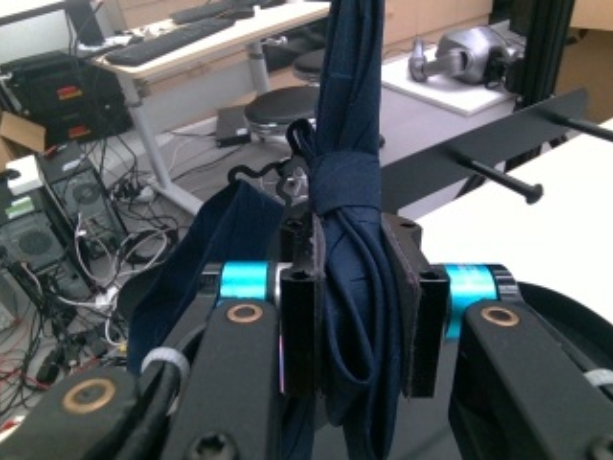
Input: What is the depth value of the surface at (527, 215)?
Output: roughly 44.0 cm
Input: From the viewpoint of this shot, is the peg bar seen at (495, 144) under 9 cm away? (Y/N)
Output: N
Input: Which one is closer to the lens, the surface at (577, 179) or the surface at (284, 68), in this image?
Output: the surface at (577, 179)
